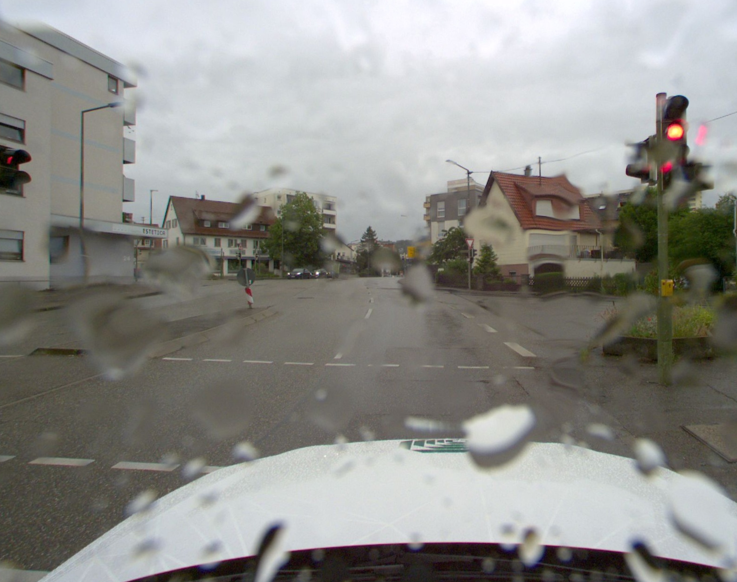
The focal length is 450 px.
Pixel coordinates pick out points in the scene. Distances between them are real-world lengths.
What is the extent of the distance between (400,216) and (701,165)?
5784 cm

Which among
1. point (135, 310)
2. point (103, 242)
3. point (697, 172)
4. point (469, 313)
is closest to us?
point (697, 172)

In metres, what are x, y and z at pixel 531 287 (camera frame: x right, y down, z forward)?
(10.41, -0.24, 27.35)

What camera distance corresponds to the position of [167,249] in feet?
257

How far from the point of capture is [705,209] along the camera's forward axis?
85.6ft

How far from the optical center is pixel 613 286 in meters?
23.5

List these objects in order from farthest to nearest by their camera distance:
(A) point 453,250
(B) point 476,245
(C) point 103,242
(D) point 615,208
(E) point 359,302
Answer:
(D) point 615,208 > (A) point 453,250 > (B) point 476,245 > (C) point 103,242 > (E) point 359,302

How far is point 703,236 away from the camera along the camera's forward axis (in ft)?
82.8

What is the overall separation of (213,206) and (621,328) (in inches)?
3156

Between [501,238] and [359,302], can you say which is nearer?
[359,302]

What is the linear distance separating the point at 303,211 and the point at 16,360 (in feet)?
233

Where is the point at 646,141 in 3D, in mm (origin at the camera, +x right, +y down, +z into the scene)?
(3435, -1810, 5062)

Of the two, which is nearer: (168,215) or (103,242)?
(103,242)

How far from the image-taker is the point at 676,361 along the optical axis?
604 cm

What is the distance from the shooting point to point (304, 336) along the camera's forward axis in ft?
34.5

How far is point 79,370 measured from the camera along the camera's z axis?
7249 millimetres

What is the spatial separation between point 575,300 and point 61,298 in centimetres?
2339

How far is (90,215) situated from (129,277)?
4.89m

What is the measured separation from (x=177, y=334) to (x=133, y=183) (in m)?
29.1

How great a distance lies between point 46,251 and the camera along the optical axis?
27319mm

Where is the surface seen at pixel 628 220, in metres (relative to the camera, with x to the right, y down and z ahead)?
(22.96, -6.11, 36.83)

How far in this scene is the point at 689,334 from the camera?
6221mm

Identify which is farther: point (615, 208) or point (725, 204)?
point (615, 208)
